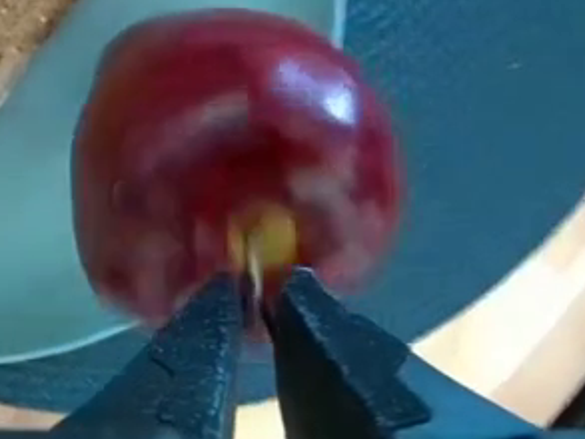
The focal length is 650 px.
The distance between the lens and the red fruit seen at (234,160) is 11cm.
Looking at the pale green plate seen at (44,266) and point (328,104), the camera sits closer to point (328,104).
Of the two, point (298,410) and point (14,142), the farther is point (14,142).
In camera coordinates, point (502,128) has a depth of 26cm.
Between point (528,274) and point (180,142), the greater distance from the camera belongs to point (528,274).
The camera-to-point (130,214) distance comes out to 12cm.
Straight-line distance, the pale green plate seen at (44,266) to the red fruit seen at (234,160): 10cm.
